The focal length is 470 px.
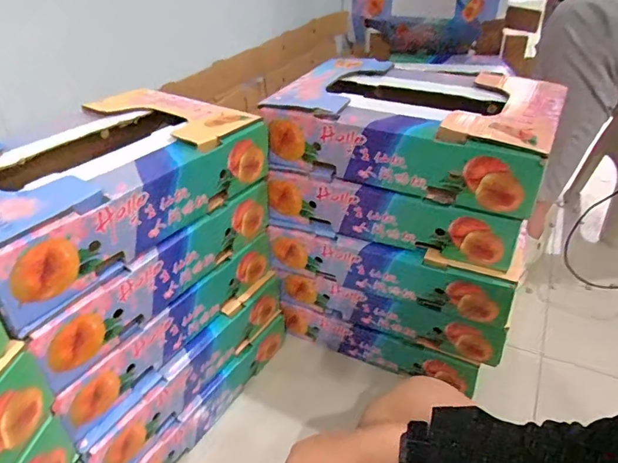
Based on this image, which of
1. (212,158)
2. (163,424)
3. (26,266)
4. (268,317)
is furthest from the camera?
(268,317)

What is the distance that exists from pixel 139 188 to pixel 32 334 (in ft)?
0.60

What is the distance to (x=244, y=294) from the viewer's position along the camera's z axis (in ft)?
2.55

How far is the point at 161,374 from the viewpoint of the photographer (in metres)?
0.65

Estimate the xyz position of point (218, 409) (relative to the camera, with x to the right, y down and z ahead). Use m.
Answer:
(-0.150, 0.295, 0.772)

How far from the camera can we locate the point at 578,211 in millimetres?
1393

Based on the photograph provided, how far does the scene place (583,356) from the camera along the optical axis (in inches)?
34.68

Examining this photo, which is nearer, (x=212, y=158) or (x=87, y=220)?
(x=87, y=220)

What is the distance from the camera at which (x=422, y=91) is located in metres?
0.73

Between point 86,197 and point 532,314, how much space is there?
87.3 centimetres

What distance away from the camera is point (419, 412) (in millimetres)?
541

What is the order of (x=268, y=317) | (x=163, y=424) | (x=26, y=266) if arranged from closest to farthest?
(x=26, y=266)
(x=163, y=424)
(x=268, y=317)

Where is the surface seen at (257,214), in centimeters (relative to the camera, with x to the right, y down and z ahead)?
(-8.1, -2.7, 73.4)

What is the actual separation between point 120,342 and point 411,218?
0.42 metres

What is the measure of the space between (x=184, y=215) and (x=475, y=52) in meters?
1.32

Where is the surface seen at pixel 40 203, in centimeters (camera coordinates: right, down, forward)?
(-27.1, -2.8, 47.1)

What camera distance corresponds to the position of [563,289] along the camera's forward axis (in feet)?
3.36

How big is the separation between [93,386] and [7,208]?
234 mm

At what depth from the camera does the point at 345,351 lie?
89.7cm

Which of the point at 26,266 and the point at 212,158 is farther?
the point at 212,158

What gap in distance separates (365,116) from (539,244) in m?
0.62

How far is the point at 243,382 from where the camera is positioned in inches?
32.88

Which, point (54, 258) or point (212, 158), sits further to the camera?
point (212, 158)
